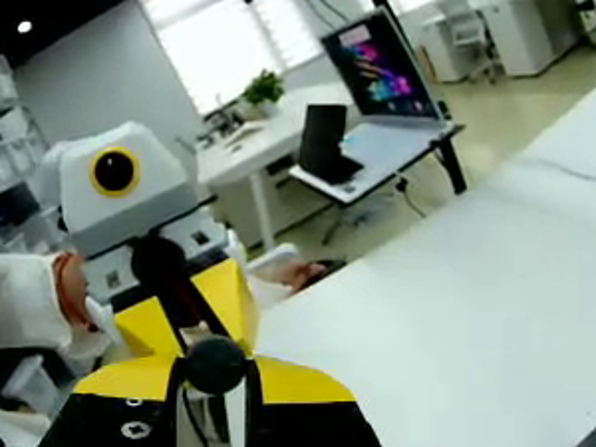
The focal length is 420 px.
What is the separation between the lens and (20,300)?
0.32 m

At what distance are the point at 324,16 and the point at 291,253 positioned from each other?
12.601ft

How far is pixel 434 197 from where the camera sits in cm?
227.7

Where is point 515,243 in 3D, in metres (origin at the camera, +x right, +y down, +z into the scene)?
(0.309, 0.038, 0.541)

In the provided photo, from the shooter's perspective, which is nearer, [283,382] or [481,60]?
[283,382]

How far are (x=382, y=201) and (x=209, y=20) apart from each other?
284.5 cm

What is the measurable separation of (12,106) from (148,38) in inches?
75.64

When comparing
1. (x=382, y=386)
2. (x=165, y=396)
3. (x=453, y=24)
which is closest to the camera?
(x=165, y=396)

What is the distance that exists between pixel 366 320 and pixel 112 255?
0.41 m

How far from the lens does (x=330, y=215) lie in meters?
2.84

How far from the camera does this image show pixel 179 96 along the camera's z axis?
4.09 metres

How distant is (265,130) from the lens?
252.9cm

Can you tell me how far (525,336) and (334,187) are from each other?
460mm

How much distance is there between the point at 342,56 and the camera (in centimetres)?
91.1

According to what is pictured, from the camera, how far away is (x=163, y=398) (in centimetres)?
8.1

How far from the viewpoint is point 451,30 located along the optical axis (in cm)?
370.3

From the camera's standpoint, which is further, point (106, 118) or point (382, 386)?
point (106, 118)

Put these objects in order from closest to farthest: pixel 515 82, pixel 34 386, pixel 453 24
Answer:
pixel 34 386
pixel 515 82
pixel 453 24

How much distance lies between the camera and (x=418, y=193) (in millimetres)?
2424

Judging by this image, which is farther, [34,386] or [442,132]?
[34,386]

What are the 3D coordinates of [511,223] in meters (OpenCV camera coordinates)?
(0.326, 0.012, 0.583)

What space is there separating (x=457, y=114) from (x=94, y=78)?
358.0 cm

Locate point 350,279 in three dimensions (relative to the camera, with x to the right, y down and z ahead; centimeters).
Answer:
(8.6, 8.9, 67.0)
